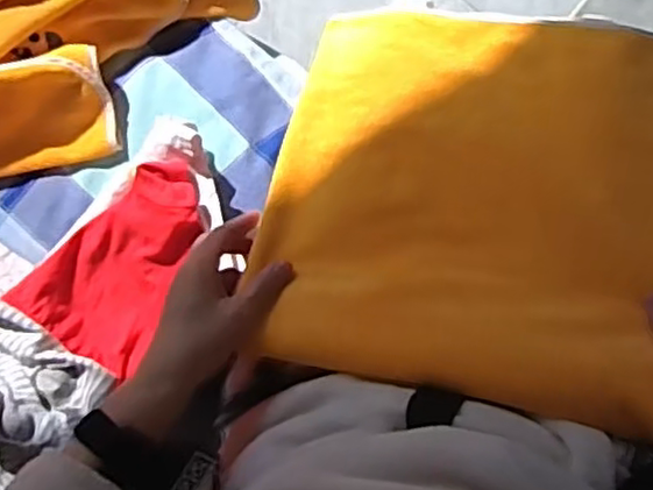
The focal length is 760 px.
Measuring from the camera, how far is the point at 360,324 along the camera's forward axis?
574mm

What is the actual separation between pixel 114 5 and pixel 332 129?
26.2 cm

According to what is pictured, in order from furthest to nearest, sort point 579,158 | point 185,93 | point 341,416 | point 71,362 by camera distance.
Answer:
point 185,93, point 71,362, point 579,158, point 341,416

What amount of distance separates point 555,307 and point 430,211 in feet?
0.41

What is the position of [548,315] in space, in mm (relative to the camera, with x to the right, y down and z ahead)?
(162, 52, 545)

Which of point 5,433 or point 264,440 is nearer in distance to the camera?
point 264,440

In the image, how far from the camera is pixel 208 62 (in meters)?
0.76

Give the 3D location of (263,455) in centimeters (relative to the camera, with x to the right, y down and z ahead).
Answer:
(-4.4, 14.8, 53.3)

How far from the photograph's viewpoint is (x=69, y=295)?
27.45 inches

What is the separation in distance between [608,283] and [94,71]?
19.19 inches

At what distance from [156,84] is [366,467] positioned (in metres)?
0.45

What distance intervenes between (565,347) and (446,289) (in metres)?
0.10

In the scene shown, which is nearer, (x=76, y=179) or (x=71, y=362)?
(x=71, y=362)

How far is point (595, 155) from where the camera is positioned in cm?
57.8

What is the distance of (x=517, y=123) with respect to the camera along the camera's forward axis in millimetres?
608

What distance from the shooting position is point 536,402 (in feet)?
1.72

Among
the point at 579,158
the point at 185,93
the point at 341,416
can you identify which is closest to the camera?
the point at 341,416

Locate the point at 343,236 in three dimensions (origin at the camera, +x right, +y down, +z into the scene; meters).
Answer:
(0.014, -0.006, 0.608)

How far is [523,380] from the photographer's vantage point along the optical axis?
53.0 cm

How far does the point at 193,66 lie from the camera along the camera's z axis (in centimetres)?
75.8

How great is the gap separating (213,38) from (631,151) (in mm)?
423

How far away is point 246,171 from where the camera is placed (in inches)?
28.56

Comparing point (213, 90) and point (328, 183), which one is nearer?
point (328, 183)
